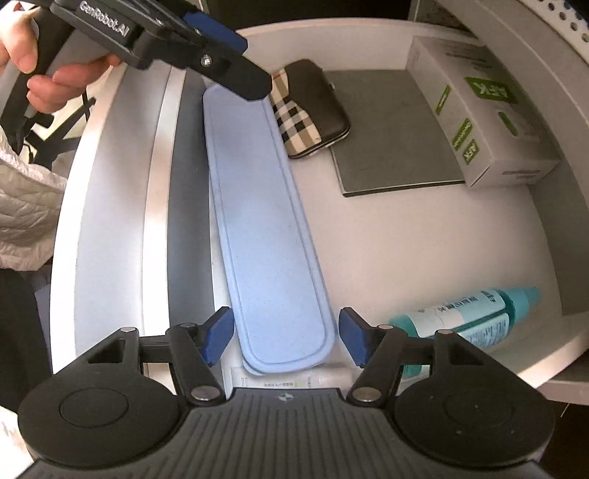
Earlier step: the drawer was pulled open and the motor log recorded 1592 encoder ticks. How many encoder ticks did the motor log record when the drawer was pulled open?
The motor log recorded 1592 encoder ticks.
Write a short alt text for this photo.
A gripper reaches into an open white drawer holding a long light blue case, a small checked pouch, a white and green box and a teal bottle.
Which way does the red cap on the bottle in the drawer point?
The cap is teal, not red; it points right.
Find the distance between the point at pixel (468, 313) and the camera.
14.3 centimeters
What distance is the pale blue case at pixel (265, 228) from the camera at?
16.3 centimeters
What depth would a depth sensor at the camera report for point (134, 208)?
13.5 centimeters
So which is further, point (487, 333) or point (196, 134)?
Point (196, 134)
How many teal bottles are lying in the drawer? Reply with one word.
One
